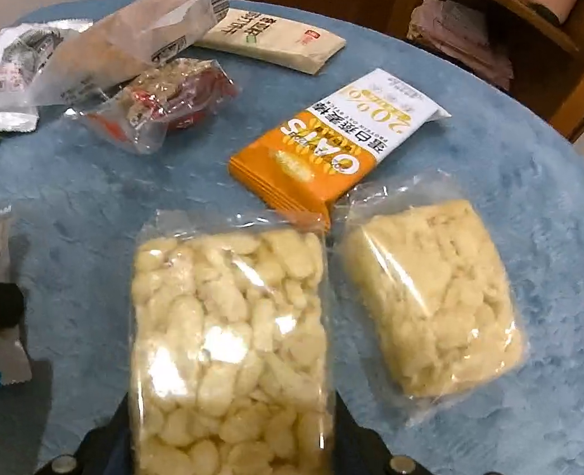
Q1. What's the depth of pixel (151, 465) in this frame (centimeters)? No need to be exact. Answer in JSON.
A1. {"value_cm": 7}

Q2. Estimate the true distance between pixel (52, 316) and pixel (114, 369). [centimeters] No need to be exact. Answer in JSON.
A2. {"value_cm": 4}

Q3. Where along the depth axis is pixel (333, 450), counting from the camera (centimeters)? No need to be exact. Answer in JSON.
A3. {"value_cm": 8}

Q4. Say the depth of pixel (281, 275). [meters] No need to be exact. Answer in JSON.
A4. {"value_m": 0.10}

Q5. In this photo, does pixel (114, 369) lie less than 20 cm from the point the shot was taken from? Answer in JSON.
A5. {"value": true}

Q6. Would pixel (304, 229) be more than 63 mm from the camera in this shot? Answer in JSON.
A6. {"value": true}

